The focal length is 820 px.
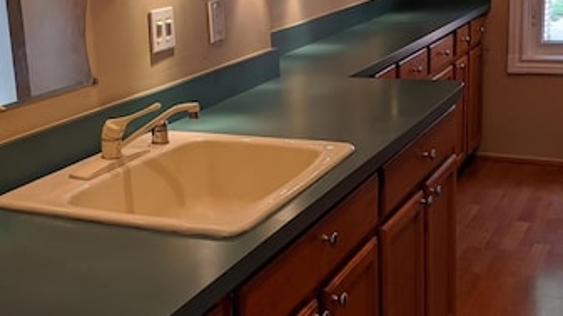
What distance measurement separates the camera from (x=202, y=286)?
4.00 ft

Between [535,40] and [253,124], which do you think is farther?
[535,40]

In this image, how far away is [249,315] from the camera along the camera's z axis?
55.6 inches

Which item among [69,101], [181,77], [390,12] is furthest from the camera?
[390,12]

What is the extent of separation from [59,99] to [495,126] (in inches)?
143

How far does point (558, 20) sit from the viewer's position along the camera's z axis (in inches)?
188

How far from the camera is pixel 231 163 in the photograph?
78.4 inches

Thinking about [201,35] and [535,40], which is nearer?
[201,35]

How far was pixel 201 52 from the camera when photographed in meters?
2.40

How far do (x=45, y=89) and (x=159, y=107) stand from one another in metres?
0.32

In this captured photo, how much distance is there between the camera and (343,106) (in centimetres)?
235

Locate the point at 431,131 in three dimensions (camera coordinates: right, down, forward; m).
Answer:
(0.41, -0.08, 2.32)

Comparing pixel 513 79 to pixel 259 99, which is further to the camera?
pixel 513 79

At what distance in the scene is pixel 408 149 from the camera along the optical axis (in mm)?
2137

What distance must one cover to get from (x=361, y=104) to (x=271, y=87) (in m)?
0.41

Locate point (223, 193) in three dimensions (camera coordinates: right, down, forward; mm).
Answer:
(-143, 85, 2007)

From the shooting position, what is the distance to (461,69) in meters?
4.41

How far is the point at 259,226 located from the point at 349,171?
0.36 meters

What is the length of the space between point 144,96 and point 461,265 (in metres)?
1.86

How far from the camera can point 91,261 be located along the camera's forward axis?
4.31 feet

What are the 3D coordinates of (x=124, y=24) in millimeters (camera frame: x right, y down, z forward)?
(-396, -337, 2047)

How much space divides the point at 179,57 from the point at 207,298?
1184mm

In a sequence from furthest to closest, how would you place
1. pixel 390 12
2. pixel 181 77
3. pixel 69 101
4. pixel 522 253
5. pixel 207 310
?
1. pixel 390 12
2. pixel 522 253
3. pixel 181 77
4. pixel 69 101
5. pixel 207 310
